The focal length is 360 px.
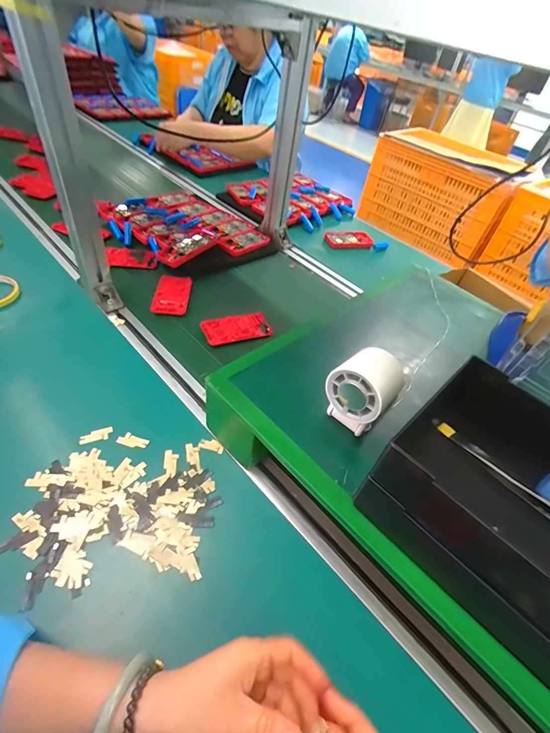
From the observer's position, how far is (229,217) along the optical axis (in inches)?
35.64

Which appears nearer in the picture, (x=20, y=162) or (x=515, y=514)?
(x=515, y=514)

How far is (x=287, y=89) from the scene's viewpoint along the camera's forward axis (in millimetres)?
669

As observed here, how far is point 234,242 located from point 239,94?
0.680 m

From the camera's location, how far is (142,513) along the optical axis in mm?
423

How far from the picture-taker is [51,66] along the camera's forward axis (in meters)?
0.413

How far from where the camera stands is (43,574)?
14.57 inches

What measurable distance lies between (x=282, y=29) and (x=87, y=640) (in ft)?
2.833

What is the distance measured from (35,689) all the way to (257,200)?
0.994 m

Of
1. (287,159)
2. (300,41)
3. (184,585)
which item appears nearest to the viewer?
(184,585)

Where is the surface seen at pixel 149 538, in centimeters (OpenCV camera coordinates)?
(-14.1, 19.4, 40.7)

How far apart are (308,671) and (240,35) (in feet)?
4.627

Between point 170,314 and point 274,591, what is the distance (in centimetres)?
46.9

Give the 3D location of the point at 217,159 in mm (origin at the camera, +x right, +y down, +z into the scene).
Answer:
(-188, -671, 1174)

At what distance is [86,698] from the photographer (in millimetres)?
270

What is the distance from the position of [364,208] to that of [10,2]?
1.634 metres

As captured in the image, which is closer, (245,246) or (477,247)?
(245,246)

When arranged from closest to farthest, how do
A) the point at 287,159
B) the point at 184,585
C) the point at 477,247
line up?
the point at 184,585 < the point at 287,159 < the point at 477,247

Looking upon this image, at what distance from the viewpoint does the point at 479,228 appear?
1.521m

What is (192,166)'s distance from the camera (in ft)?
3.543

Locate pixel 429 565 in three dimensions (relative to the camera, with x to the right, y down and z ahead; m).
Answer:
(0.143, 0.184, 0.335)

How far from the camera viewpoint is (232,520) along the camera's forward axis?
1.415 feet

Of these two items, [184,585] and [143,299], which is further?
[143,299]
